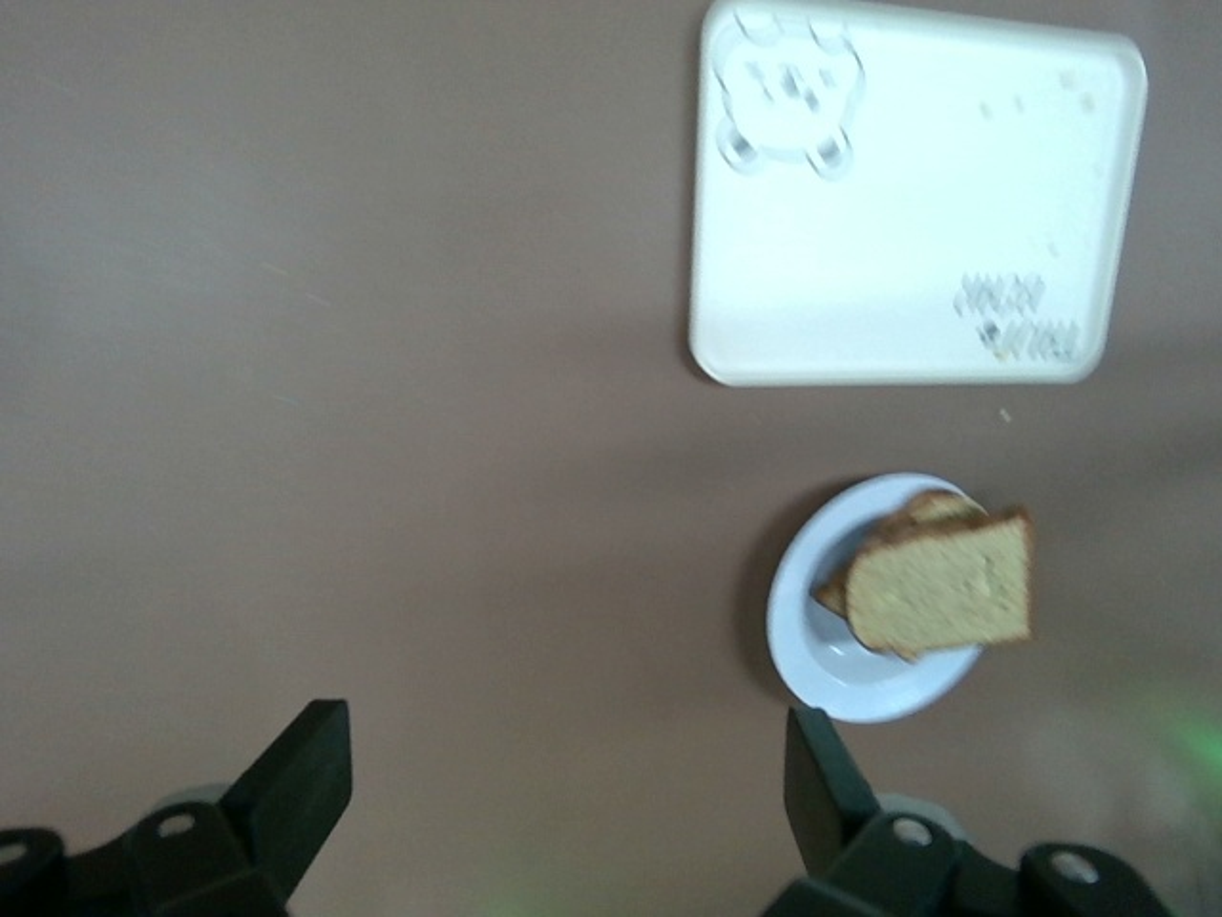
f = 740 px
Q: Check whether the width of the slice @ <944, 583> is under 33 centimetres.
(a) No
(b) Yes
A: b
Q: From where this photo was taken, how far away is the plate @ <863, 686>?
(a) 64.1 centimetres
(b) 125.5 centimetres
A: a
